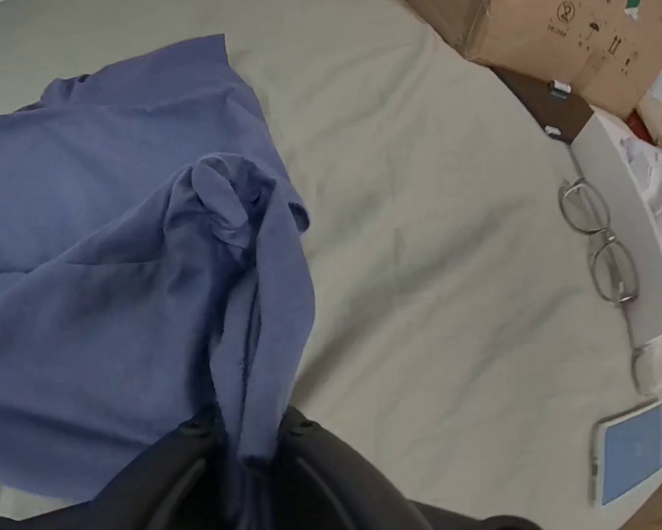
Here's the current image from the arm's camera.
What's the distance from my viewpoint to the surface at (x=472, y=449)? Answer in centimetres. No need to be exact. 20 centimetres
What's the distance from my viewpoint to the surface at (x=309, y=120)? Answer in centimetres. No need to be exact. 29 centimetres
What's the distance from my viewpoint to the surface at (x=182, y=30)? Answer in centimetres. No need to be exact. 35 centimetres
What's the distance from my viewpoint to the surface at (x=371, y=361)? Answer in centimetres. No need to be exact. 21 centimetres
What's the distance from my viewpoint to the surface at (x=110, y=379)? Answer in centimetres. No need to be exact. 16 centimetres
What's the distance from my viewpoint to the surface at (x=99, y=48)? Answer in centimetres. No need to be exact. 31 centimetres
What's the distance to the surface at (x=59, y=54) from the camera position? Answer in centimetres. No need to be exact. 30 centimetres
